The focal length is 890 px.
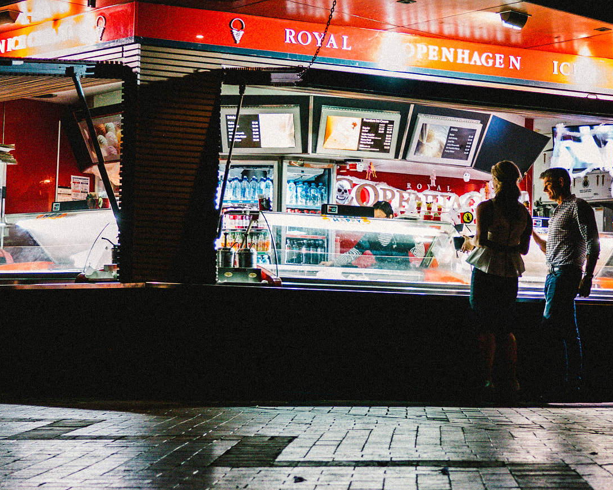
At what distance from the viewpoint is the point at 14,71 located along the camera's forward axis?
9.70 m

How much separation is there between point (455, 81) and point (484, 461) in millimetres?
6343

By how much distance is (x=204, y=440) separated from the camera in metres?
6.41

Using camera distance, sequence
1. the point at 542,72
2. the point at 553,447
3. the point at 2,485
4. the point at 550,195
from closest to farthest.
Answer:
the point at 2,485 → the point at 553,447 → the point at 550,195 → the point at 542,72

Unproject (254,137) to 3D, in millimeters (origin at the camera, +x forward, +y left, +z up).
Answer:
(11676, 658, 1376)

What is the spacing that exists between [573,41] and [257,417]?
6342mm

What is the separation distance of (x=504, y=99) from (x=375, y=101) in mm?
1964

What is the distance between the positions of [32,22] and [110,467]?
706 cm

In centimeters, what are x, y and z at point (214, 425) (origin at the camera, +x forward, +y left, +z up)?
(727, 76, -148)

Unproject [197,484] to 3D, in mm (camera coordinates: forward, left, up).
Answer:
(4772, 588, -1298)

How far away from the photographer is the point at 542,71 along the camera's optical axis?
11.3 m

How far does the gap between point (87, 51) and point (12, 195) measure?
9.94 ft

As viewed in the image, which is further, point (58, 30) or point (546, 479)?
point (58, 30)

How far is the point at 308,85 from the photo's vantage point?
967cm

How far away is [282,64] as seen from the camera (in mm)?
10249

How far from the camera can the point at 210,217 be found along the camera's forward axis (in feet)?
32.6

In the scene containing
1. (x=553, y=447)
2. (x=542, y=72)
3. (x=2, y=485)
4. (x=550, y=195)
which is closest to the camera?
(x=2, y=485)

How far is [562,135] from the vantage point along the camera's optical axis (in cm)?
1288

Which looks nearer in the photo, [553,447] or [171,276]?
[553,447]

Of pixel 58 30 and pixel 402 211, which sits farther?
pixel 402 211

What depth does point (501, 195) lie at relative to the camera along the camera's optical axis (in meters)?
9.23

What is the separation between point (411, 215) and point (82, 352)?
5.16 m

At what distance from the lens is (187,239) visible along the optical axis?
9.92 meters
